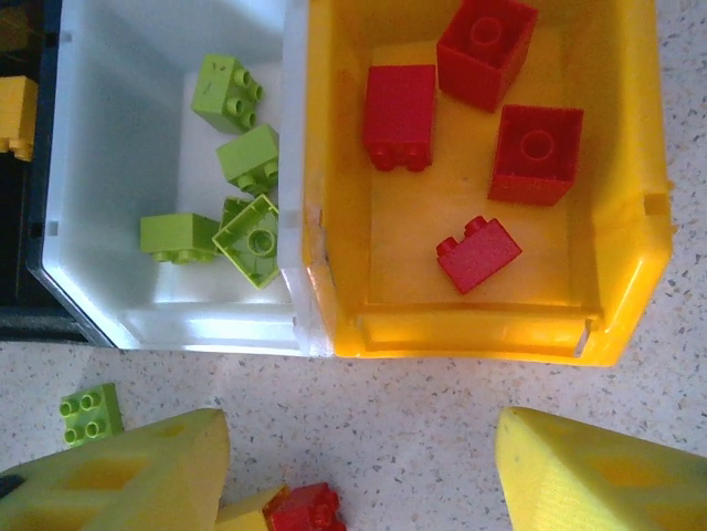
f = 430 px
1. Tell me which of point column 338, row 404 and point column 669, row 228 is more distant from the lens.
Depth comparison of point column 338, row 404 and point column 669, row 228: the farther is point column 338, row 404.
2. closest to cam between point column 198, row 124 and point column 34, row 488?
Point column 198, row 124 and point column 34, row 488 differ in depth, and the closer of them is point column 34, row 488.
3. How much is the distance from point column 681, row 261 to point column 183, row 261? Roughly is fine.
Between point column 681, row 261 and point column 183, row 261, the distance is 25 centimeters.
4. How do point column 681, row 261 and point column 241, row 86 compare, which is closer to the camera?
Between point column 681, row 261 and point column 241, row 86, the one more in the foreground is point column 681, row 261.
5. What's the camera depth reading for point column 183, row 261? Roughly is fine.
The depth of point column 183, row 261 is 24 centimeters.
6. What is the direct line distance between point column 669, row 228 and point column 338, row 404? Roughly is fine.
In the real scene, point column 669, row 228 and point column 338, row 404 are separated by 17 centimeters, point to point.
